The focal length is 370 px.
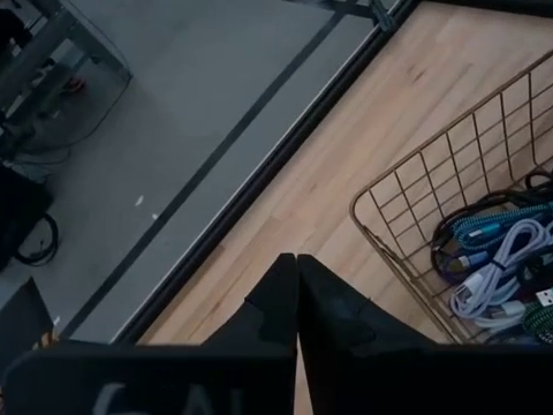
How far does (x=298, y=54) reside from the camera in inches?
79.30

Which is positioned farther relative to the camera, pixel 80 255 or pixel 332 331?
pixel 80 255

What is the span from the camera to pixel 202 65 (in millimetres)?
2344

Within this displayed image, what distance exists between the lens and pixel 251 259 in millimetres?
510

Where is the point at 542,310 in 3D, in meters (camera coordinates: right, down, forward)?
(0.227, 0.088, 0.322)

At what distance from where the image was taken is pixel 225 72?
7.261 feet

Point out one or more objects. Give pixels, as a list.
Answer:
- silver-white cable (499,271)

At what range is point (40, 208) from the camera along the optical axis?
2285 mm

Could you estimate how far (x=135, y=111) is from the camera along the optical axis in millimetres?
2410

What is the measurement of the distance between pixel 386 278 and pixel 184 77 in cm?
224.4

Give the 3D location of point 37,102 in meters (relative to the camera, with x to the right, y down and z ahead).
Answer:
(-1.665, -0.734, 2.529)

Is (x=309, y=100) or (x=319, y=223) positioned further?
(x=309, y=100)

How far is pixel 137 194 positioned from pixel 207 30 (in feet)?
4.153

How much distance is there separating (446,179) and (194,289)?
362mm

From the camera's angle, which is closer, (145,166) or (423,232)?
(423,232)

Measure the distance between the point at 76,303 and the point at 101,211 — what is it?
0.525m

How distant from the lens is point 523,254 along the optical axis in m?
0.339

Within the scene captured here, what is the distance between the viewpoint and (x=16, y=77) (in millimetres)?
2208
